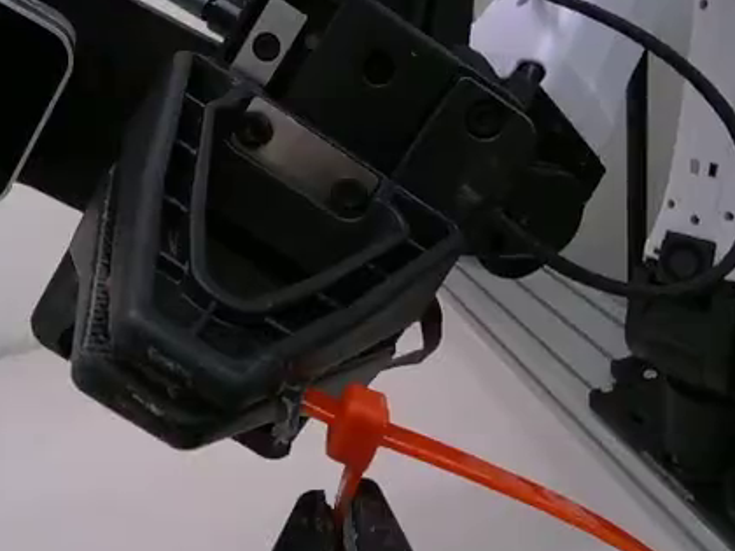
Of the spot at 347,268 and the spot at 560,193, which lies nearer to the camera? the spot at 347,268
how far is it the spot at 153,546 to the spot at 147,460 4.4in
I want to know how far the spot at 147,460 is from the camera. 25.0in
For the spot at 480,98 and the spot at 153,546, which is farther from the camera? the spot at 153,546
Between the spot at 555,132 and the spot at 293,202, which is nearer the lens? the spot at 293,202
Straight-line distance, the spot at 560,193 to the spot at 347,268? 6.3in
